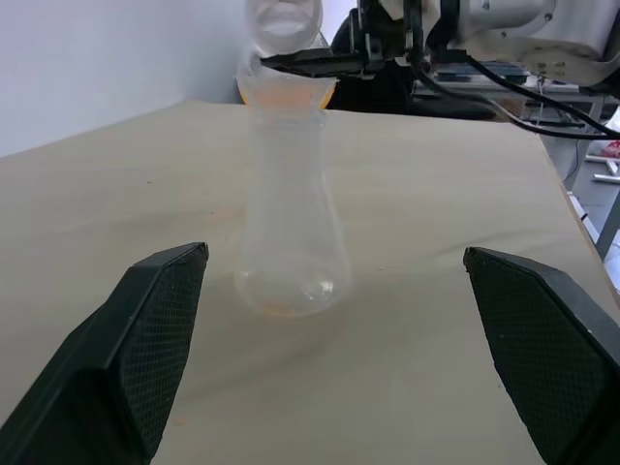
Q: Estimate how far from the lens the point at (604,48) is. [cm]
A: 26.1
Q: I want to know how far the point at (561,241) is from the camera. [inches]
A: 14.5
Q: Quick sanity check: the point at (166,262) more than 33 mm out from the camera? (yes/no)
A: Yes
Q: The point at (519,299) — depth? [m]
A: 0.077
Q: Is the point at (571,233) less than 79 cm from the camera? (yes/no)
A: Yes
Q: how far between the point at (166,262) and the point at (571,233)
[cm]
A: 42.2
